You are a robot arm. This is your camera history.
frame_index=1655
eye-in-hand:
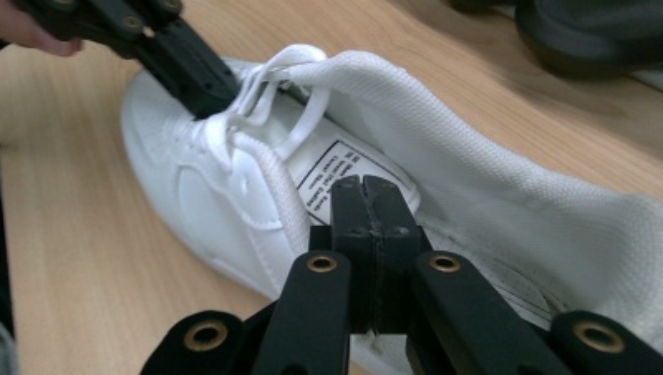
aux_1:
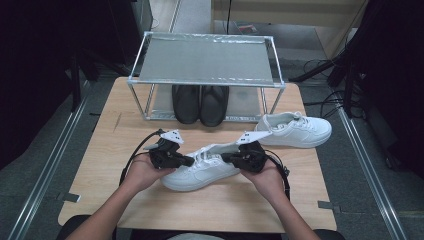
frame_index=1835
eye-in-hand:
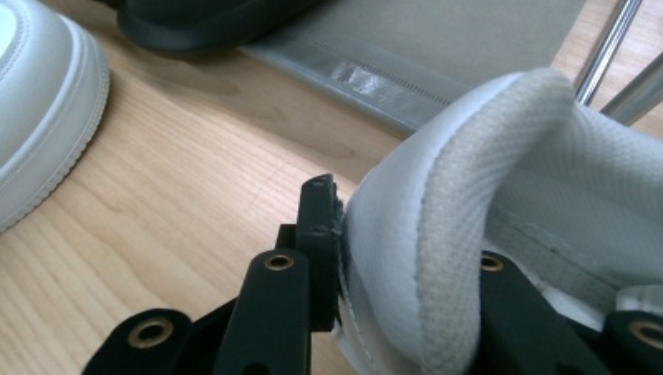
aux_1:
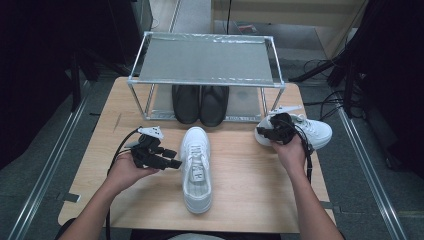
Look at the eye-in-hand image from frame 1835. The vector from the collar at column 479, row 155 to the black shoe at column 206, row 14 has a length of 18.5 cm.
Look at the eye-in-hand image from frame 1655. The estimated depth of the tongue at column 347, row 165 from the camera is 14.2 cm.
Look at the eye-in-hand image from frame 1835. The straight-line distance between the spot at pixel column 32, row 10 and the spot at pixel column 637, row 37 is 34.0 cm.
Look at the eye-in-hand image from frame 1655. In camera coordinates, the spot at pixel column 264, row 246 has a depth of 13.1 cm.
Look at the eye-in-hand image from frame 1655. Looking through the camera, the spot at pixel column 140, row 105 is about 17.8 cm away.
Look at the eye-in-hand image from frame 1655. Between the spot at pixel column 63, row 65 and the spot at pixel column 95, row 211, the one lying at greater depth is the spot at pixel column 63, row 65.
